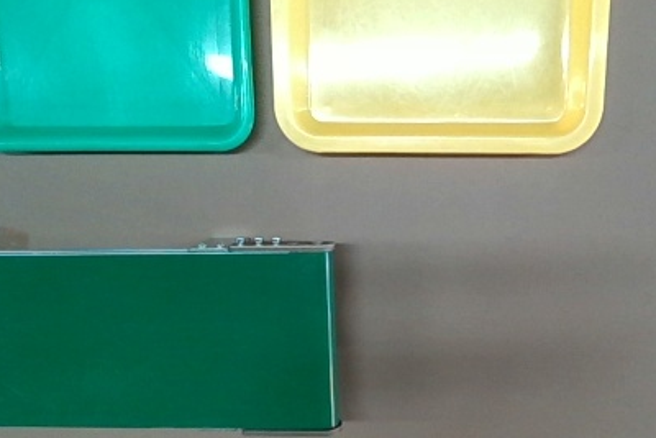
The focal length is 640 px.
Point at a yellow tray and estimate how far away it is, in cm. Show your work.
Position in the image: (445, 17)
Edges: (271, 21), (609, 21)
Apparent size = 609 - 271 = 338 px
Real size ≈ 26.6 cm
Distance from the camera = focal length · real size / apparent size = 640 · 26.6 / 338 = 50.4 cm
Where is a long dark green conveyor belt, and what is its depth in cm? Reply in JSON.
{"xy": [107, 338], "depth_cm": 51.9}
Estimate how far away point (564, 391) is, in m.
0.586
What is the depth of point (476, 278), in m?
0.567
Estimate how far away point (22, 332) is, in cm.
52.0
